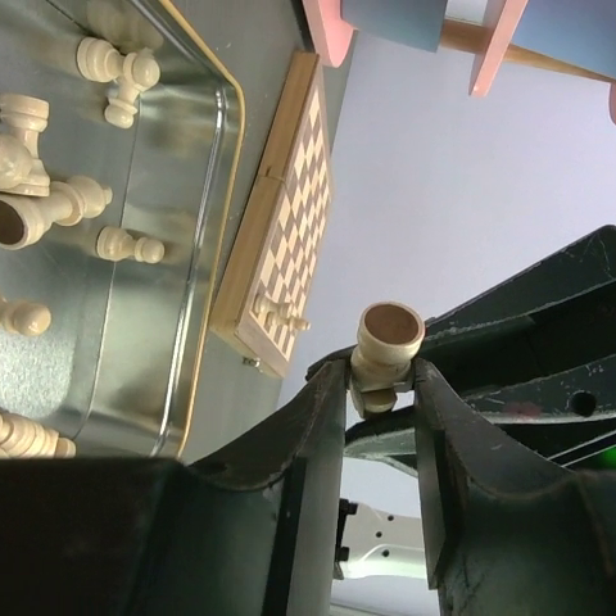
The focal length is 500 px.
To approach the placed pawn at column 116, row 244 from its side facing toward the gripper, should you come in from the left or right, in the camera's view?
(a) left
(b) right
=> b
If you ran np.flipud on the photo, which side would the placed pawn at column 116, row 244 appear on, right or left?
(a) right
(b) left
=> b
